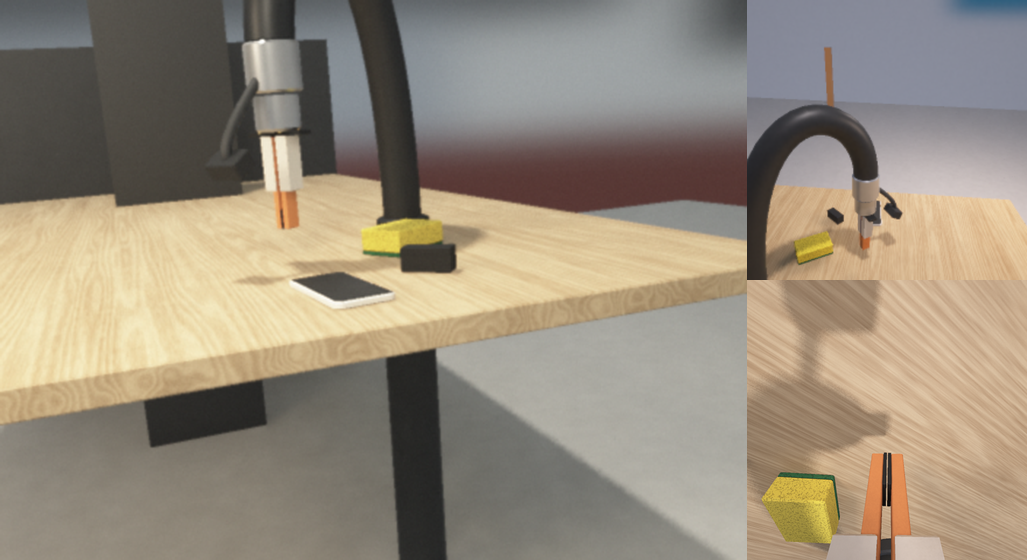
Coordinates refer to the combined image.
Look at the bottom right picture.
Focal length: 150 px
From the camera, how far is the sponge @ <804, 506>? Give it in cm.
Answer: ~16.7 centimeters
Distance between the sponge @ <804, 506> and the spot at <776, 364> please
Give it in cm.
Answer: ~14.6 centimeters
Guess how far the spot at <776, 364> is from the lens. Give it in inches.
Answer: ~4.9 inches
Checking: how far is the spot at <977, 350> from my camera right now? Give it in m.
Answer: ~0.117 meters
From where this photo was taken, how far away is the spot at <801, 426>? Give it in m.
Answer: ~0.155 meters
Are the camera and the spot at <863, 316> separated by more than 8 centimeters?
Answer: yes
